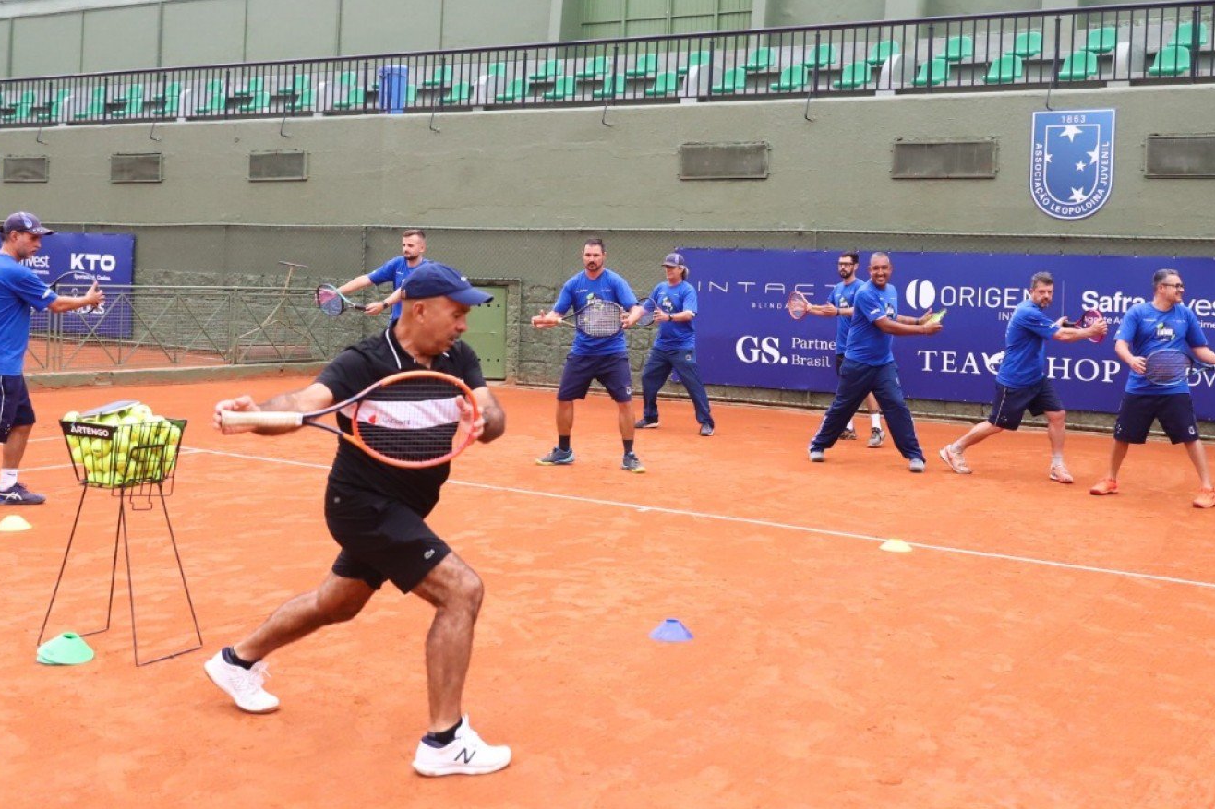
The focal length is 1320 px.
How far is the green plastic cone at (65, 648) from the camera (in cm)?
577.3
